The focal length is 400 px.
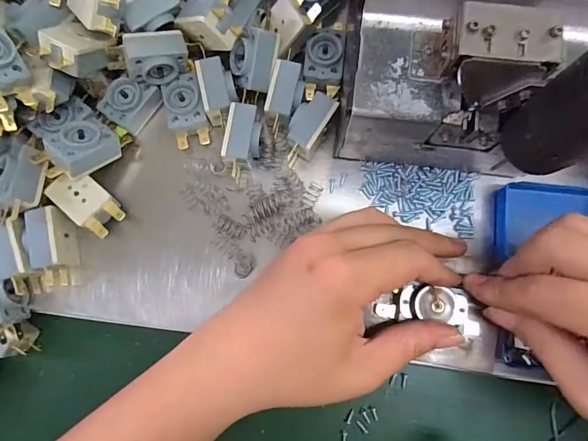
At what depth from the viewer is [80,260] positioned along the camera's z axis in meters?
0.268

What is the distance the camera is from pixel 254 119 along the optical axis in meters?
0.257

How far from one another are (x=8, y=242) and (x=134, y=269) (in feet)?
0.248

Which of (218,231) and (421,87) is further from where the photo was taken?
(218,231)

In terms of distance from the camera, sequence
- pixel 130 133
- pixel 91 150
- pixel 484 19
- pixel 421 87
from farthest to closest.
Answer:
1. pixel 130 133
2. pixel 91 150
3. pixel 421 87
4. pixel 484 19

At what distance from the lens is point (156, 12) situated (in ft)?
0.820

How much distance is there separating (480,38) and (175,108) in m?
0.183

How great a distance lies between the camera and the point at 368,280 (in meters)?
0.184

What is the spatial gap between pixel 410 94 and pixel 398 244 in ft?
0.244

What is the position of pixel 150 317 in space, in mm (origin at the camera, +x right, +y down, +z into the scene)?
(-94, 63, 262)

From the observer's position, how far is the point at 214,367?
19.9 centimetres

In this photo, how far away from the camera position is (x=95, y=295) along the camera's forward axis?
265mm

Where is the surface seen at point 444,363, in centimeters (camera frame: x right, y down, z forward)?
(8.5, 8.1, 23.0)

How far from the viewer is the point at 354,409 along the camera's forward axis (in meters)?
0.272

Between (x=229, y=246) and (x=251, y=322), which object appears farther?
(x=229, y=246)

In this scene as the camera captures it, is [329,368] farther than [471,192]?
No

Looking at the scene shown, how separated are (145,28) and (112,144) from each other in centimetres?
7.5

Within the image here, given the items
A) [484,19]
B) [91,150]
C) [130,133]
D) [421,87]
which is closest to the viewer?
[484,19]

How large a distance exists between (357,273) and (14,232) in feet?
0.691

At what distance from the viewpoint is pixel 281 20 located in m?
0.264

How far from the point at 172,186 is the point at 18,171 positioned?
0.091 metres

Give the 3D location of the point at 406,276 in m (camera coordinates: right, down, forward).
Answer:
(0.053, 0.027, 0.192)

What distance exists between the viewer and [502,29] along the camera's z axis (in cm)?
17.7
